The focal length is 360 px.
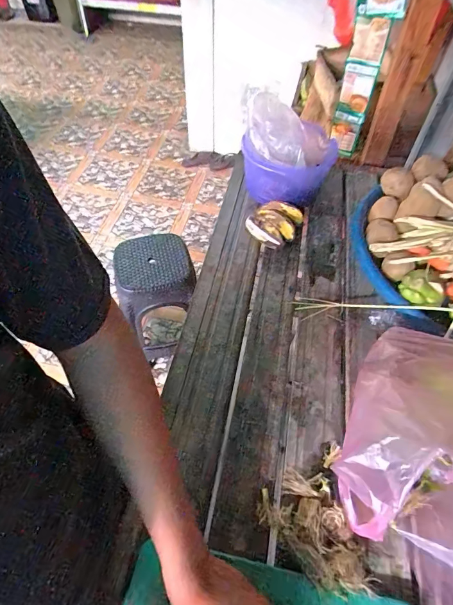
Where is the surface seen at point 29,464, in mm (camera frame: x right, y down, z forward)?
(-172, 141, 312)

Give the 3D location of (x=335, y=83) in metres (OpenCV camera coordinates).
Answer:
(0.305, -0.610, 0.999)

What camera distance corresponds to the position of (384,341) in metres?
0.498

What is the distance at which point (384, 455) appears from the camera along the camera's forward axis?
0.349m

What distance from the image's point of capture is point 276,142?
26.02 inches

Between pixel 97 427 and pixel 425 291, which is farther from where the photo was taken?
pixel 425 291

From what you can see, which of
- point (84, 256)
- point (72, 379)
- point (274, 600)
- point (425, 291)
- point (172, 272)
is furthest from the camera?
point (172, 272)

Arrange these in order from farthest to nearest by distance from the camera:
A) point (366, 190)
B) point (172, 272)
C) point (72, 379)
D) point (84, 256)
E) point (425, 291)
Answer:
point (172, 272) > point (366, 190) > point (425, 291) > point (72, 379) > point (84, 256)

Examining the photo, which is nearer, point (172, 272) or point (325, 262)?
point (325, 262)

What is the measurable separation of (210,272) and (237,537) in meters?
0.419

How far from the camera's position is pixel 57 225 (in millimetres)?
267

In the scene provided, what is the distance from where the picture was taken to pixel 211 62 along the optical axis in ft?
7.066

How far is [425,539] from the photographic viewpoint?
410mm

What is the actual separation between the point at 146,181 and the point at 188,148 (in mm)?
544

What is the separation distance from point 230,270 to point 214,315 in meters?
0.106

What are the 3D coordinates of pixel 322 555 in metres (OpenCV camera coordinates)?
(0.103, 0.272, 0.385)

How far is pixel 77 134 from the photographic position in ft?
1.190

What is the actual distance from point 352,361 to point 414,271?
0.635 ft

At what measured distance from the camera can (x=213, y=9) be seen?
1.927 m

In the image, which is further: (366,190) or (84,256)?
(366,190)

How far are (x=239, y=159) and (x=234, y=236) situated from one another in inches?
74.00

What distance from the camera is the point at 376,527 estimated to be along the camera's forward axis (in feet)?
1.190

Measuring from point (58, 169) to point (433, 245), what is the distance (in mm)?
577
